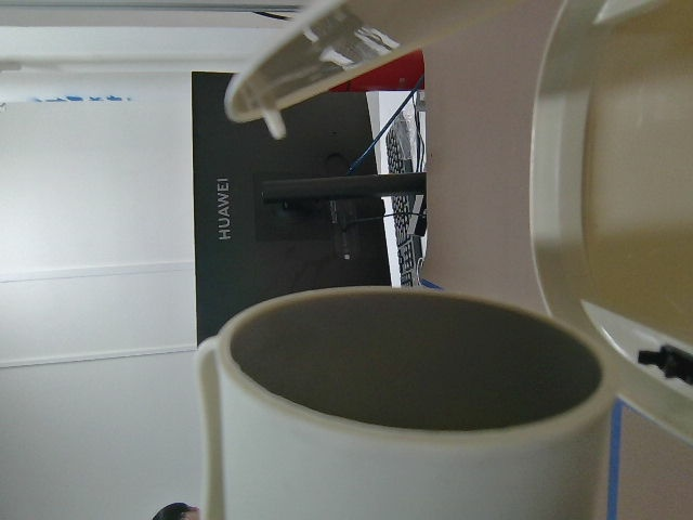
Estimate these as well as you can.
Which sits closer to the camera, the point at (262, 239) or the point at (9, 163), in this frame?
the point at (262, 239)
Which is the more distant of the point at (252, 122) and the point at (35, 182)?
the point at (35, 182)
depth of the point at (455, 125)
(Unit: inches)
23.7 in
Has the point at (329, 449) got more than 1.8 in of space between it and the camera?
yes
